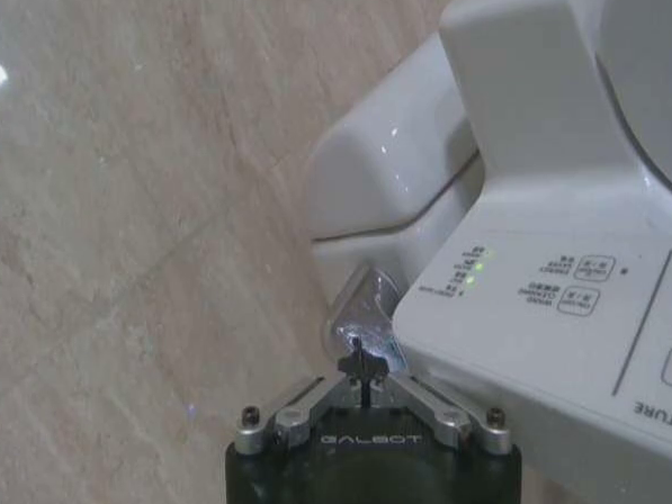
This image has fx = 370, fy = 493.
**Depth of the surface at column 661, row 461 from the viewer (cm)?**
9 cm.

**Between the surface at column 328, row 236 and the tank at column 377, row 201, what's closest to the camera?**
The tank at column 377, row 201.

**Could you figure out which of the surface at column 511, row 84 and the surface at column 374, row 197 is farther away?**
The surface at column 374, row 197.

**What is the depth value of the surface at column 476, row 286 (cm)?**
16 cm.

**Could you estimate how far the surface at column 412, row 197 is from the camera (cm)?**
23 cm.

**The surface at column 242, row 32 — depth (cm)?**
37 cm.

